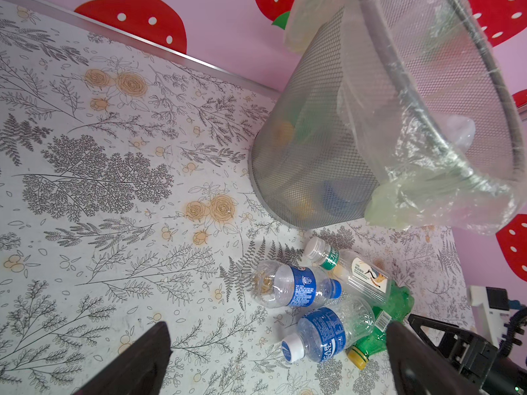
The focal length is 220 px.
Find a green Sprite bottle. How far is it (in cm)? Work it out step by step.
Pixel: (372, 344)
Edges: (355, 365), (406, 286)
Apparent size = sqrt((406 - 355)^2 + (365 - 286)^2) = 94 px
Real size ≈ 16.2 cm
Distance = focal length * real size / apparent size = 220 * 16.2 / 94 = 37.9 cm
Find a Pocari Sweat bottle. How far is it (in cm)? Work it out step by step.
Pixel: (339, 324)
Edges: (284, 357), (368, 304)
Apparent size = sqrt((368 - 284)^2 + (357 - 304)^2) = 99 px
Real size ≈ 16.2 cm
Distance = focal length * real size / apparent size = 220 * 16.2 / 99 = 36.0 cm
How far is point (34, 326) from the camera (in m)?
0.230
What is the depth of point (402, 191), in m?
0.187
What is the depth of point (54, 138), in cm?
27.6
